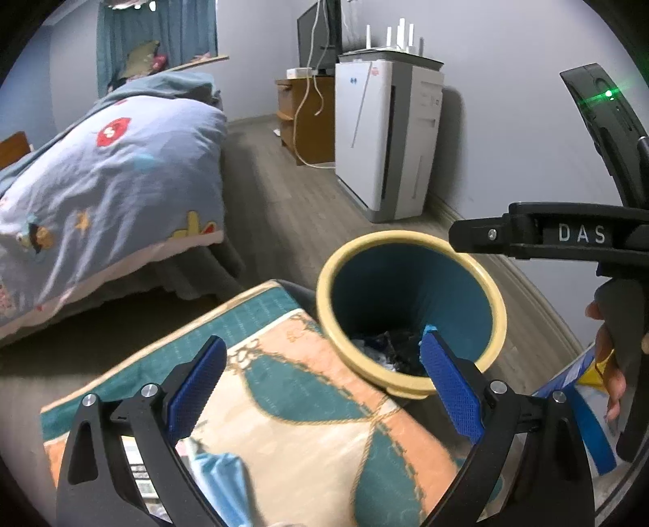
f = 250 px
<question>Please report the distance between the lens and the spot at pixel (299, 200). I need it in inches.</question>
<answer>It's about 39.7 in away.</answer>
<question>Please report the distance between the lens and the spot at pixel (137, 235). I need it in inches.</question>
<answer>It's about 12.0 in away.</answer>
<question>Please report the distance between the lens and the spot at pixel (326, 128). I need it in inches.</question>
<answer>It's about 46.1 in away.</answer>
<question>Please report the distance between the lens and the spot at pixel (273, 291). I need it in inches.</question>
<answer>It's about 13.5 in away.</answer>
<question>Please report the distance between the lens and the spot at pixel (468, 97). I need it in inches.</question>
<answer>It's about 22.1 in away.</answer>
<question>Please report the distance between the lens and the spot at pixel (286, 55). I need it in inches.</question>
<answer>It's about 78.4 in away.</answer>
